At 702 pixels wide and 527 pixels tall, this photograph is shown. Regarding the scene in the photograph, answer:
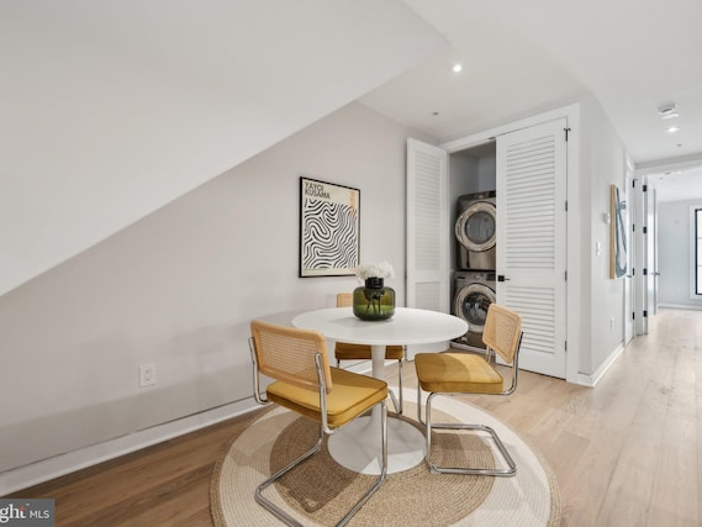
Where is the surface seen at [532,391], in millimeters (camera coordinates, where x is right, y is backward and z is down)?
(1395, -2491, 983)

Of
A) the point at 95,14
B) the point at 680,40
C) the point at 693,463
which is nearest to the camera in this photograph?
the point at 95,14

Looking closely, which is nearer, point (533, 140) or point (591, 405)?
point (591, 405)

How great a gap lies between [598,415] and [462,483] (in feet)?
4.29

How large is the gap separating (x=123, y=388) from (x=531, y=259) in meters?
3.12

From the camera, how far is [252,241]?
2274 millimetres

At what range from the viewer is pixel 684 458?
1.62 meters

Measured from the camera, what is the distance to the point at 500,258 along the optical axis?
3.13 meters

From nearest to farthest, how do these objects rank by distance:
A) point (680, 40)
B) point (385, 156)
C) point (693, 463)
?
point (693, 463), point (680, 40), point (385, 156)

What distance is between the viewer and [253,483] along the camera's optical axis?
1502 millimetres

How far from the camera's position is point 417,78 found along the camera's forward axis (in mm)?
2479

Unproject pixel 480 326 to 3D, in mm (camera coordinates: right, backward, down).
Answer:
(1375, -3454, 663)

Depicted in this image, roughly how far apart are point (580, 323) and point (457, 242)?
149 centimetres

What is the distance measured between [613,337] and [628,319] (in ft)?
3.64

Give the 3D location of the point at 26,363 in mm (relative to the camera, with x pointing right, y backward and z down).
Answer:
(-1454, -1557, 449)

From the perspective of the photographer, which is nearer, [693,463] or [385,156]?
[693,463]

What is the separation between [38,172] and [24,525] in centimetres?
129

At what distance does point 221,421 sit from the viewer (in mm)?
2129

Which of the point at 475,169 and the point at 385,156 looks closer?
the point at 385,156

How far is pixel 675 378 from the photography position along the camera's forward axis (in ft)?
9.11

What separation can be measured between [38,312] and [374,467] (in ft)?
5.60

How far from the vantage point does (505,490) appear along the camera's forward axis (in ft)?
4.62

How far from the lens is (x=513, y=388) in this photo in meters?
1.53
